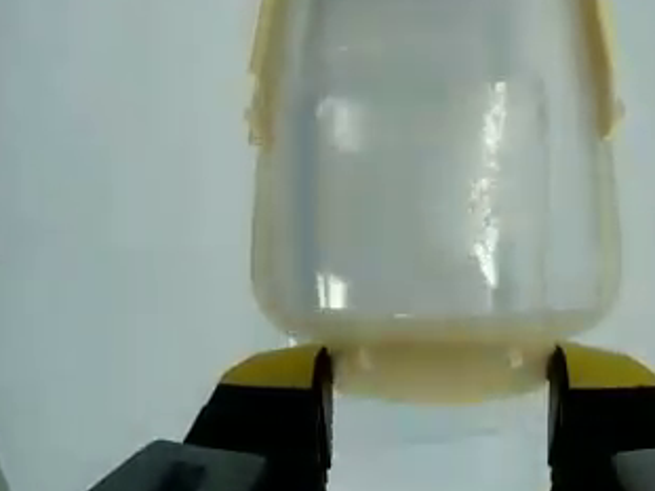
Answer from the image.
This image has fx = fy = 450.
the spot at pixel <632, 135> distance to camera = 8 in.
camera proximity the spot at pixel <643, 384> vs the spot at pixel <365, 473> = The spot at pixel <643, 384>.
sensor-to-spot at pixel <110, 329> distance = 10 in.
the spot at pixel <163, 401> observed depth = 10 in.
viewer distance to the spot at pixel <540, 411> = 10 in.
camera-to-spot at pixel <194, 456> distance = 3 in.
